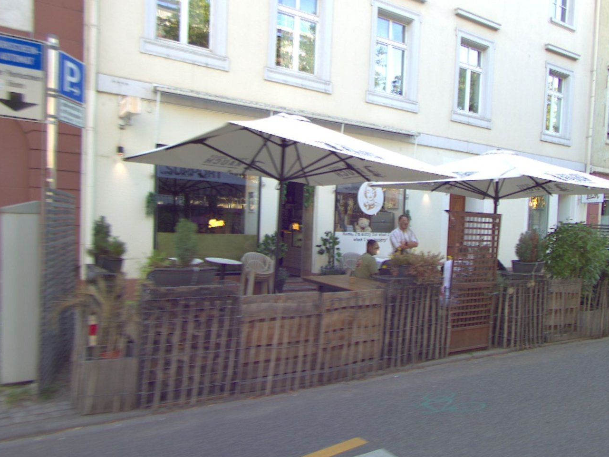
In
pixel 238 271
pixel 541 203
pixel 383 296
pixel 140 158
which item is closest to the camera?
pixel 383 296

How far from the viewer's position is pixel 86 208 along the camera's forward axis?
7.65 m

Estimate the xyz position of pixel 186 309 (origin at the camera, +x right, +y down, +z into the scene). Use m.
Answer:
(-1.07, 0.71, 4.20)

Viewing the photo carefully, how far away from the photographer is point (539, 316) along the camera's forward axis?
6965 millimetres

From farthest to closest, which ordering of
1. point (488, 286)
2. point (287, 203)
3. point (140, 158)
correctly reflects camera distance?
point (287, 203)
point (140, 158)
point (488, 286)

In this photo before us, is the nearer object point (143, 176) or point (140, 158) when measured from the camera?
point (140, 158)

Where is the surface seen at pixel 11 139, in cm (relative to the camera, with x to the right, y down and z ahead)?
(-446, -130, 716)

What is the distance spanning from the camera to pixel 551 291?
7.19m

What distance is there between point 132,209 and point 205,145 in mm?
2118

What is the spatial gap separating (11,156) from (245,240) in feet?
13.5

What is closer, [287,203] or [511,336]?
[511,336]

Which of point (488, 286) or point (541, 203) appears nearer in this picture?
point (488, 286)

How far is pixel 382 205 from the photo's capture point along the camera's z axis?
470 inches

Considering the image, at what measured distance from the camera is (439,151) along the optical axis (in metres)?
12.0

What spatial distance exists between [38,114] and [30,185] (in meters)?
3.31

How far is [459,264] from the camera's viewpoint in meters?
6.39

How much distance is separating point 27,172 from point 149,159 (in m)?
1.96

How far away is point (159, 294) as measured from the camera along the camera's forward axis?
13.7ft

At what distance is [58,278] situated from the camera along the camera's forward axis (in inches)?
194

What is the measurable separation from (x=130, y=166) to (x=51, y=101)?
3.48 meters

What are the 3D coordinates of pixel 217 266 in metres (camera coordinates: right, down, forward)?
(-1.67, 0.71, 8.98)

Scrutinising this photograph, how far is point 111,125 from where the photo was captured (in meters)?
7.89

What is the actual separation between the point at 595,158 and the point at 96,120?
15619 mm
